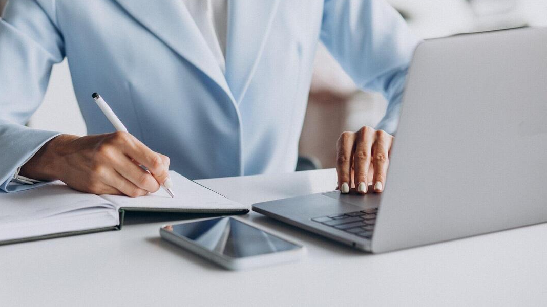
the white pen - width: 0.010 m
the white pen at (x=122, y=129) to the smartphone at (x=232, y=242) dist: 0.240 m
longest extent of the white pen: 0.141 m
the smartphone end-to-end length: 0.131 m
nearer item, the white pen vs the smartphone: the smartphone
